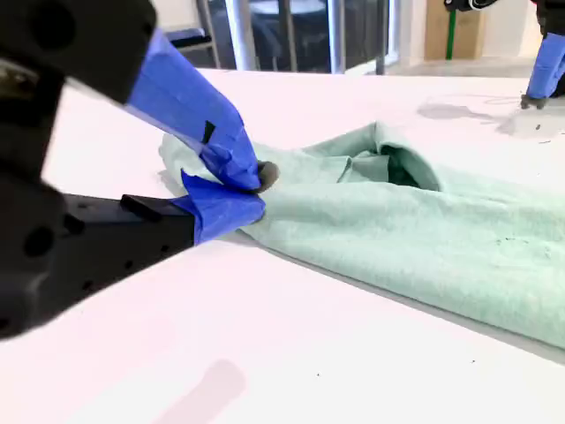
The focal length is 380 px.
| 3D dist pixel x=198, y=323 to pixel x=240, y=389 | 1.3 inches |
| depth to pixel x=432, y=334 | 4.8 inches |
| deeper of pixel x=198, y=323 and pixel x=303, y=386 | Pixel x=198, y=323 |
